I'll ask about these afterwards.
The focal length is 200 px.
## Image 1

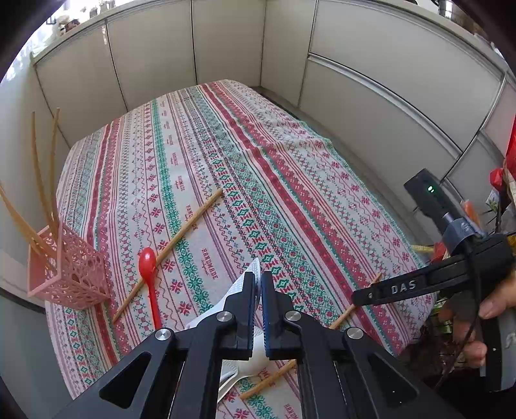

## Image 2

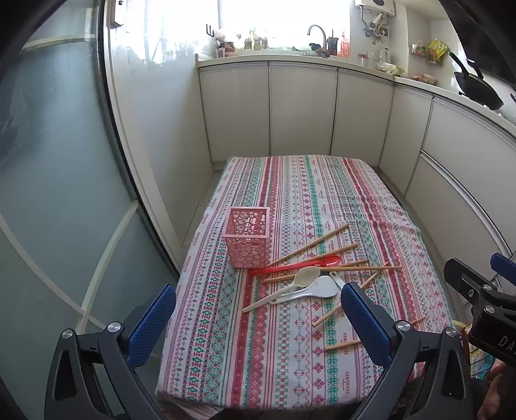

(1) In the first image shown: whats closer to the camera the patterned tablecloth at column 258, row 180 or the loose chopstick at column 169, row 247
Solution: loose chopstick
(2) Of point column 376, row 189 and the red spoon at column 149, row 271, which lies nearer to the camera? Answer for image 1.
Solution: red spoon at column 149, row 271
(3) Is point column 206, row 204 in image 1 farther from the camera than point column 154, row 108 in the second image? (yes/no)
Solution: no
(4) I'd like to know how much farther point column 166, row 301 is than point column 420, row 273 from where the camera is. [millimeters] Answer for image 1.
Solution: 102
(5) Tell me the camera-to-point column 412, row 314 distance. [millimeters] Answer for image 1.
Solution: 205
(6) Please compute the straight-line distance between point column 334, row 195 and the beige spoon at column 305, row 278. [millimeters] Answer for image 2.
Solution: 321
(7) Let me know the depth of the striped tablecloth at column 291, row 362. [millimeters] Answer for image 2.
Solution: 260
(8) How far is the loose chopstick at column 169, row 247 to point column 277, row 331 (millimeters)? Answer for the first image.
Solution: 201
